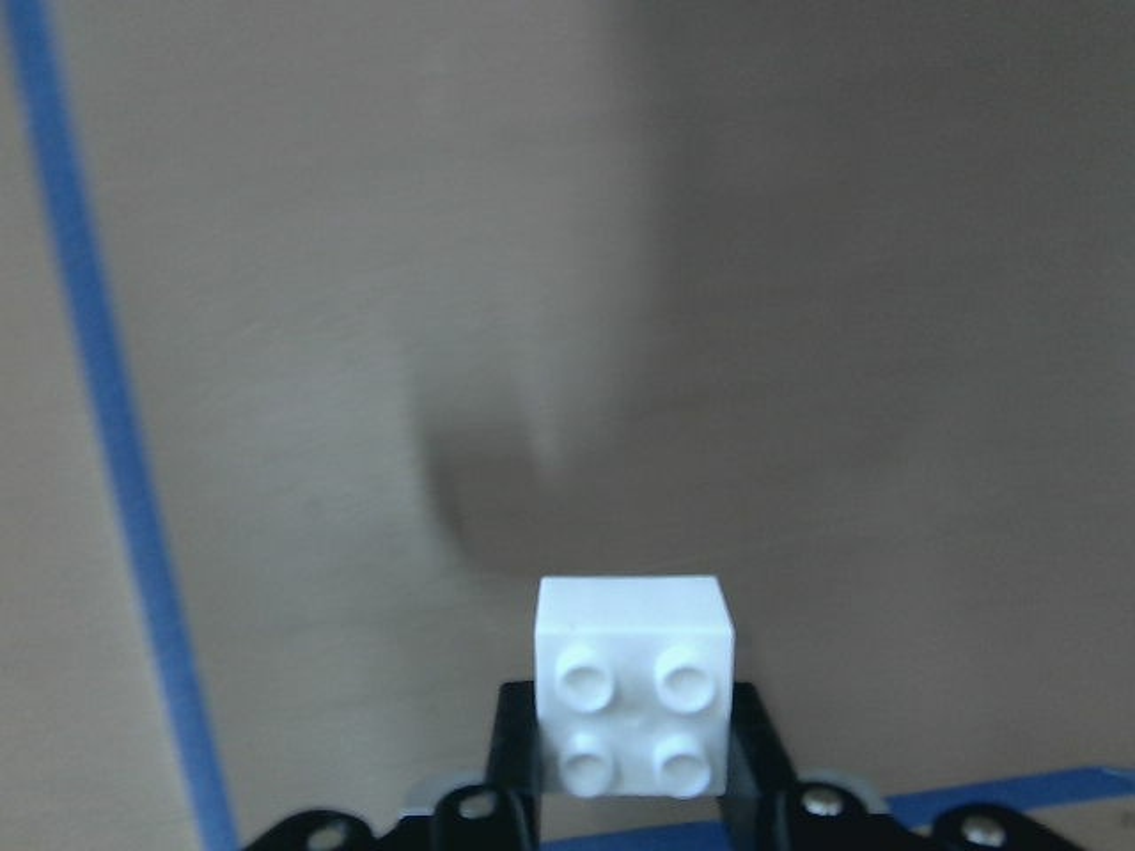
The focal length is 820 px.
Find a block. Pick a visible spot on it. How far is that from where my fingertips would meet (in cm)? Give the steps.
Where the fingertips would meet: pixel (635, 723), depth ≈ 16.0 cm
Block: pixel (632, 648), depth ≈ 13.9 cm
Forward = object depth - fingertip depth = 13.9 - 16.0 = -2.1 cm
Right of the fingertips ≈ -0.2 cm
Down from the fingertips ≈ -2.1 cm
Straight-line distance = sqrt(forward^2 + right^2 + down^2) = sqrt((-2.1)^2 + (-0.2)^2 + (-2.1)^2) = 3.0 cm
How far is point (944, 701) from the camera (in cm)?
19.4
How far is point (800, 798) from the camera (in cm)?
11.4
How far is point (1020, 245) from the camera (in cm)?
17.2
